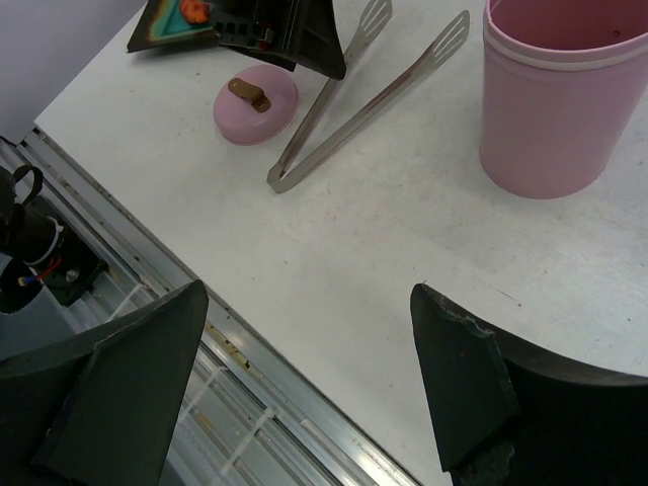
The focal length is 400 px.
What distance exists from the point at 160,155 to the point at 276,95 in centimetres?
18.3

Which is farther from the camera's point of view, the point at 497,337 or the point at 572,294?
the point at 572,294

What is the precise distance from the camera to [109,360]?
8.4cm

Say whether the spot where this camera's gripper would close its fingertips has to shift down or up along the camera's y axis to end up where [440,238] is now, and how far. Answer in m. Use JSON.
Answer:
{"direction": "up", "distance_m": 0.026}

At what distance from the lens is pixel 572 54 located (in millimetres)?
213

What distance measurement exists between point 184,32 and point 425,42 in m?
0.368

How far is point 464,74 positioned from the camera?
1.375 ft

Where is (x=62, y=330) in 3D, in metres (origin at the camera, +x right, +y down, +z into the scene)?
(-0.310, 0.097, 0.464)

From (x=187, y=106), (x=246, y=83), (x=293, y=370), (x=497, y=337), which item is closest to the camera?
(x=497, y=337)

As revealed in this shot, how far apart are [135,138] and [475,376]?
1.927ft

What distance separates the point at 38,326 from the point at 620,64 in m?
0.605

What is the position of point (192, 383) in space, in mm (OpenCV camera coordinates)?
(-128, 131, 385)

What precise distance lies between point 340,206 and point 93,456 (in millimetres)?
343

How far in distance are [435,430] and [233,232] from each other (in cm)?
35.2

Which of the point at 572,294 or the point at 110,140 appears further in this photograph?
the point at 110,140

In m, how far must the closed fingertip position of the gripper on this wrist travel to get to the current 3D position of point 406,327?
0.209

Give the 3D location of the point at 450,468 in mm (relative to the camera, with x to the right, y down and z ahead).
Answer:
(34, 59, 106)

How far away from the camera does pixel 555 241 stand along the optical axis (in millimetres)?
325

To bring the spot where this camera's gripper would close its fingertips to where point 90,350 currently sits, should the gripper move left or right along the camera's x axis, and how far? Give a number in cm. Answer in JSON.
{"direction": "left", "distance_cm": 4.3}

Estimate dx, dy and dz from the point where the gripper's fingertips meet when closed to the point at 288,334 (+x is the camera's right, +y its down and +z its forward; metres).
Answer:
(-0.027, 0.063, 0.219)

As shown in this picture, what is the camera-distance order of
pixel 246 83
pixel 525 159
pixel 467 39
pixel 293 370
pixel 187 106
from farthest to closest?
pixel 187 106, pixel 246 83, pixel 467 39, pixel 293 370, pixel 525 159

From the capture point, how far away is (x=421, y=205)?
0.377 meters

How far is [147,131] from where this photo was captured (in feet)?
1.822

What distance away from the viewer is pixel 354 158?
422 millimetres

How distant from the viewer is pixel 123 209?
1.696ft

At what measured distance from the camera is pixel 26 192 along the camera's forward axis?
1.944 ft

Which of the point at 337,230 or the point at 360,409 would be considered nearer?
the point at 360,409
